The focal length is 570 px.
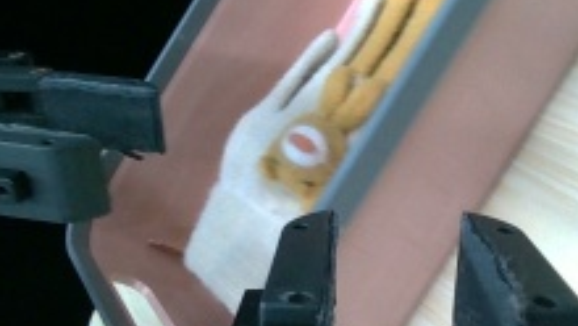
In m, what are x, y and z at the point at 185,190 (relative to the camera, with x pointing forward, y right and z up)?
(0.372, -0.065, -0.018)

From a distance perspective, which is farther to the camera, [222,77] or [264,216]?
[222,77]

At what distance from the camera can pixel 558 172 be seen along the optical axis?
0.762ft

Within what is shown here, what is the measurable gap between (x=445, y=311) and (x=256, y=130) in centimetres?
13.8

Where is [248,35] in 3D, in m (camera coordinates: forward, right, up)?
(0.363, -0.024, 0.077)

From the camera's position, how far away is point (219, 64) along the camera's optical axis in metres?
0.361

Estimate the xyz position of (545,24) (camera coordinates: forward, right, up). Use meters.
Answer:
(0.225, 0.103, 0.055)

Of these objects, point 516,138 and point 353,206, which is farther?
point 516,138

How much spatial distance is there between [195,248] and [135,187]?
0.062m

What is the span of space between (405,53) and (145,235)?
19.1 centimetres

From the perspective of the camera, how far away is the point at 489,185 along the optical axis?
0.247m

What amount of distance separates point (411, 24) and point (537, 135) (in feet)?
0.292

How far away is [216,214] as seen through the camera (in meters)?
0.311

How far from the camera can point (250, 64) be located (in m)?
0.373

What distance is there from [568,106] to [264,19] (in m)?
0.194

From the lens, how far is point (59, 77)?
203 mm

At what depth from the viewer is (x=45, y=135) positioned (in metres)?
0.160

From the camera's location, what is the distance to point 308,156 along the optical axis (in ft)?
0.869

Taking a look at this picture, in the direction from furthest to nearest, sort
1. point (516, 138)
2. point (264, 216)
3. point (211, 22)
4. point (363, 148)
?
point (211, 22) > point (264, 216) > point (516, 138) > point (363, 148)

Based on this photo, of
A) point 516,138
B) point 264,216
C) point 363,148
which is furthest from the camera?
point 264,216

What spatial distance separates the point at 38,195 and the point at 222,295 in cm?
14.7

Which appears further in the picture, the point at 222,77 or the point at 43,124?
the point at 222,77

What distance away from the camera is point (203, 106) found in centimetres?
36.4
